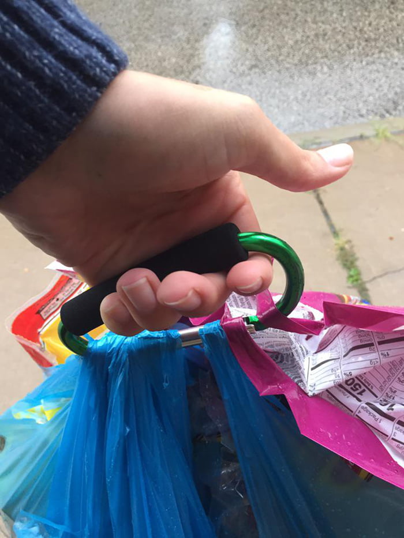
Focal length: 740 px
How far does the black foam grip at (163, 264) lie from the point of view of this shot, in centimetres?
~37.4 centimetres
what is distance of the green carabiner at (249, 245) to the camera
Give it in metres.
~0.363 metres
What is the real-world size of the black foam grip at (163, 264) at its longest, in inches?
~3.8 inches
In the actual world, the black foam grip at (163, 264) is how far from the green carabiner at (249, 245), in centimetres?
~4.5 centimetres
